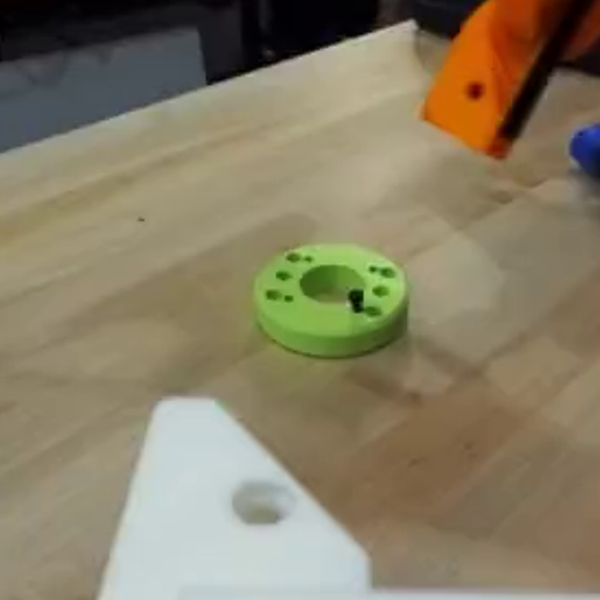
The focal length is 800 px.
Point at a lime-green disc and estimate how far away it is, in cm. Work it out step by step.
Location: (316, 318)
Edges: (255, 301), (408, 301)
Apparent span = 408 − 255 = 153 px
Actual span ≈ 8.6 cm
Distance from the camera = focal length × actual span / apparent span = 800 × 8.6 / 153 = 45.0 cm
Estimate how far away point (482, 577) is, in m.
0.335
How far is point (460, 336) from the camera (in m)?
0.459
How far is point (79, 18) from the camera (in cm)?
151.7
